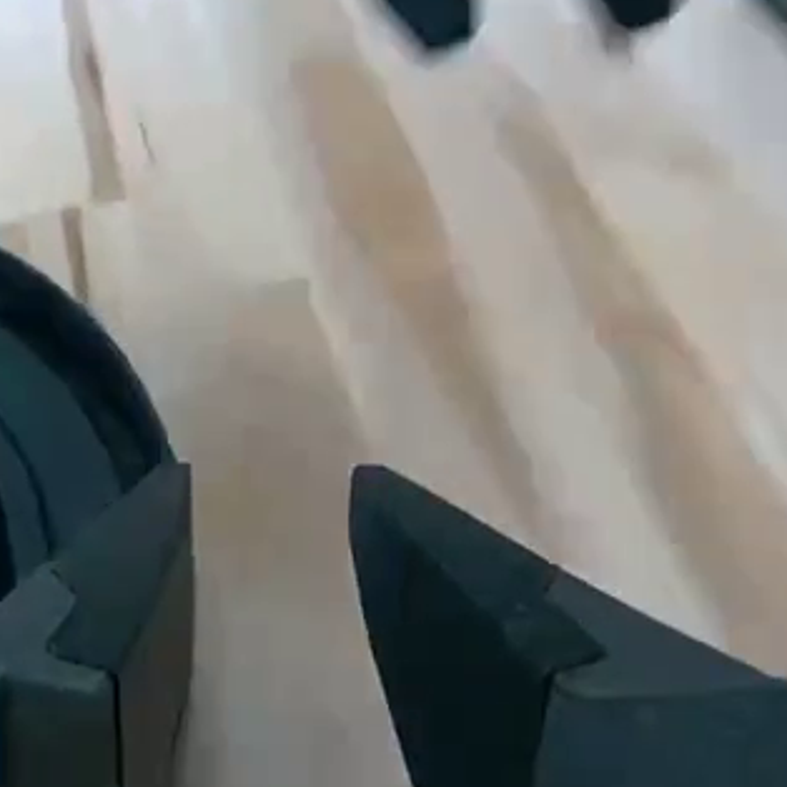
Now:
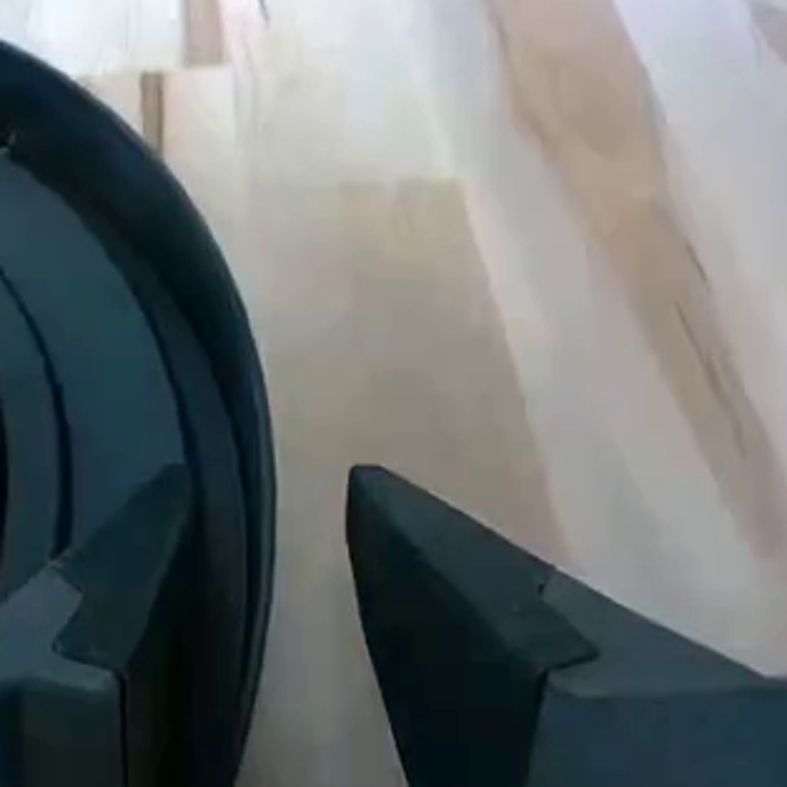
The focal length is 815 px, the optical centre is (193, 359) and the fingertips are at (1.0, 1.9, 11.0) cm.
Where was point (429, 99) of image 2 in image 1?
[279, 215]
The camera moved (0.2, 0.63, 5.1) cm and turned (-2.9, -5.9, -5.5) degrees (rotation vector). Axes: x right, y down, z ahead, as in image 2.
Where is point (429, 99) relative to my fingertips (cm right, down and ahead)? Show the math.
Match in image 1: (279, 215)
Lens distortion: small
With the camera's turn undone = (279, 215) rotated by (2.9, 5.9, 5.5) degrees = (382, 182)
Disparity in y = 182 - 99 = 83 px
Pixels from centre = 182 - 359 = -177 px
Depth = (focal length * move down - pixels from centre * move ahead) / disparity = (815 * 0.63 - (-177) * 5.1) / 83 = (513.45 - (-902.7)) / 83 = 1416.15 / 83 = 17.1 cm
Right of the camera = (x - centre x) * depth / focal length = (429 - 193) * 17.1 / 815 = 5.0 cm
Down from the camera = (y - centre y) * depth / focal length = (99 - 359) * 17.1 / 815 = -5.5 cm
Offset = (right, down, depth) - fingertips = (5.0, -5.5, 17.1) - (1.0, 1.9, 11.0) = (4.0, -7.4, 6.1) cm
Is that point where the fingertips would close? no
